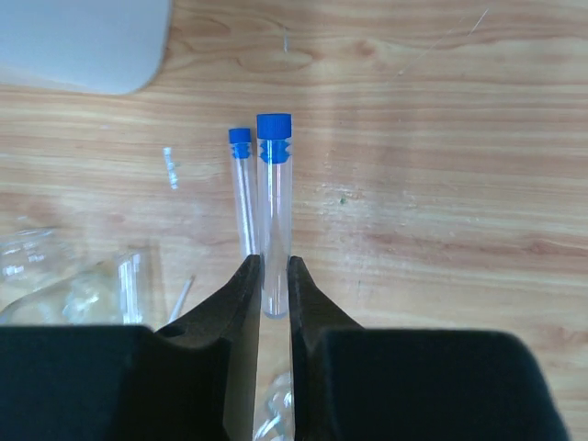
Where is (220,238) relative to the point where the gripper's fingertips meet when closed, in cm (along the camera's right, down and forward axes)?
(-3.8, -0.7, 7.7)

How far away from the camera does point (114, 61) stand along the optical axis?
16.5 cm

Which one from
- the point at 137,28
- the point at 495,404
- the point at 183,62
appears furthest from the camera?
the point at 183,62

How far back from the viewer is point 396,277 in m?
0.23

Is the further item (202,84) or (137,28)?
(202,84)

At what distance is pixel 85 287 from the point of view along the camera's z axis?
0.23 m

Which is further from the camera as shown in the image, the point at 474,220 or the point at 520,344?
the point at 474,220

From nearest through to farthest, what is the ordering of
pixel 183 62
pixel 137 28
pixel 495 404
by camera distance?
pixel 495 404 < pixel 137 28 < pixel 183 62

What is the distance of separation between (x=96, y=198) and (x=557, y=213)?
11.29 inches

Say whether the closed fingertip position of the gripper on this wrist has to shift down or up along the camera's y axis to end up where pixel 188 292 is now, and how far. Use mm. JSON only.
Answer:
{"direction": "down", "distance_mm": 29}

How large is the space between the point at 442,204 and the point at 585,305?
0.372ft

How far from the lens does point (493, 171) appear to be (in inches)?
8.41

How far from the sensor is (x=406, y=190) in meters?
0.22

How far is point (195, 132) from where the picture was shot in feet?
0.71

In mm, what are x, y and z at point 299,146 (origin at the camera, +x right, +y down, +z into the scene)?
(5, -43, 216)

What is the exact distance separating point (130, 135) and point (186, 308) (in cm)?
11.5

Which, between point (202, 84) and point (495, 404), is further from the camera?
point (202, 84)

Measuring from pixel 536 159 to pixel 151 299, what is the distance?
0.26 metres

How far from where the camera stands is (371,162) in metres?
0.22

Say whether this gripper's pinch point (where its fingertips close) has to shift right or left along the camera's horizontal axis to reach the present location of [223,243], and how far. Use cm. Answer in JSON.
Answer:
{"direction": "left", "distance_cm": 3.6}

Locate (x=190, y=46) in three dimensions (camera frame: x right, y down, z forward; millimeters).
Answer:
(-60, -102, 210)

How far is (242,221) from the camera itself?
8.70 inches

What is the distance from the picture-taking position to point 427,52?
206 mm

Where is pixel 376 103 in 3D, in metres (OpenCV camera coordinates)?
(0.050, -0.068, 0.211)

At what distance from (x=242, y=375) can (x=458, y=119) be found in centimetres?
19.3

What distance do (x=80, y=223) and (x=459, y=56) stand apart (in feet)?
0.83

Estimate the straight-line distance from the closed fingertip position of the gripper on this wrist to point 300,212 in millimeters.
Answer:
77
